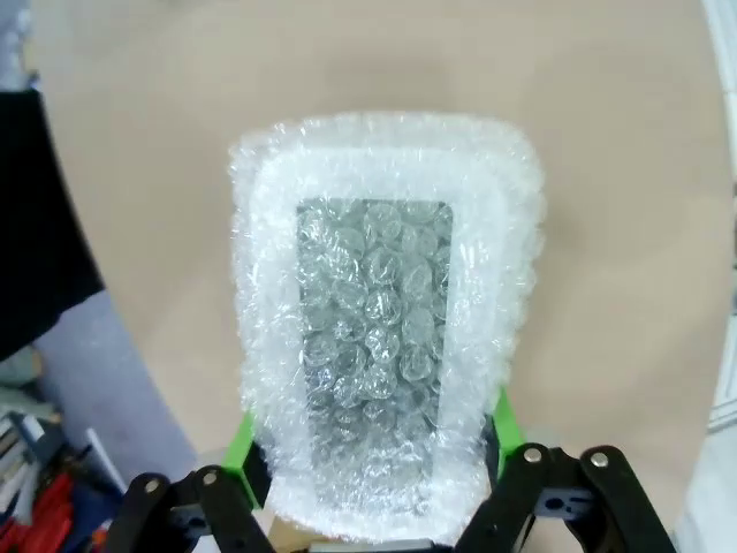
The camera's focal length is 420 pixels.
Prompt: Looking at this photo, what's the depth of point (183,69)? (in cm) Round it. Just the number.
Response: 28

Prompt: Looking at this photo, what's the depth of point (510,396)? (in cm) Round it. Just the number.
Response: 36

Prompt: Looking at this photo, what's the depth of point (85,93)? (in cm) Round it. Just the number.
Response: 29

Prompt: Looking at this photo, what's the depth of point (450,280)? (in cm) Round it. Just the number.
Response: 10

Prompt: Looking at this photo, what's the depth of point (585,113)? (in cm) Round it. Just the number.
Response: 26

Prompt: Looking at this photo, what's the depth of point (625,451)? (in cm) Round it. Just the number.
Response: 37

